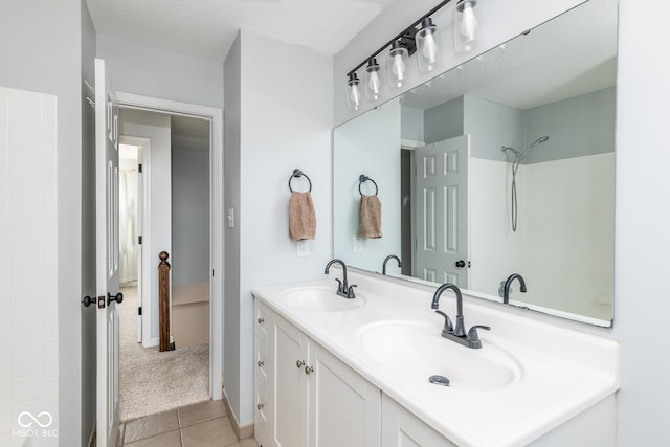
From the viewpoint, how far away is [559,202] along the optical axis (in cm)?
105

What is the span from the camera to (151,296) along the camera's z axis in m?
3.19

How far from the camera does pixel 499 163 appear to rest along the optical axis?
1.23 metres

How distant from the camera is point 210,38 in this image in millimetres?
2047

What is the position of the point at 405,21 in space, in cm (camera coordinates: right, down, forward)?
(35, -101, 161)

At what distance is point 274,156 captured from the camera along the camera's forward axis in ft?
6.70

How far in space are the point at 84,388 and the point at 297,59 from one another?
2199 millimetres

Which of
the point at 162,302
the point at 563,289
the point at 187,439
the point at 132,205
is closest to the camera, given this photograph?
the point at 563,289

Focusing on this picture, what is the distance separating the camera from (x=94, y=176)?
6.12ft

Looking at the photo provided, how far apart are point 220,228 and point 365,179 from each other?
1108 millimetres

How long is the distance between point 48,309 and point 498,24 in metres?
2.15

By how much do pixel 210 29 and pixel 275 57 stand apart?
0.40 m

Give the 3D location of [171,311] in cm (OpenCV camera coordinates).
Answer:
(-167, 90, 330)

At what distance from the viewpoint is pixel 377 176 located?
1947 millimetres

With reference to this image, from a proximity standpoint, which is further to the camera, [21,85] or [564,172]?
[21,85]

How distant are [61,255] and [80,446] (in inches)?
34.6

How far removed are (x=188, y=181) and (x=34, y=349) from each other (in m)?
3.55

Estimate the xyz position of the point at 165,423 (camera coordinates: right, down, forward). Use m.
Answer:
(-1.08, 1.28, 2.08)

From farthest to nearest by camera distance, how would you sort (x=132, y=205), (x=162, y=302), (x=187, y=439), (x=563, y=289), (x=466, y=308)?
(x=132, y=205) → (x=162, y=302) → (x=187, y=439) → (x=466, y=308) → (x=563, y=289)

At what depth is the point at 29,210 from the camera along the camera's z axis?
1.37 metres

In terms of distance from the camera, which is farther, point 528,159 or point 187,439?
point 187,439

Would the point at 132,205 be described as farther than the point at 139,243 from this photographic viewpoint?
Yes

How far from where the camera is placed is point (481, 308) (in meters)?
1.24
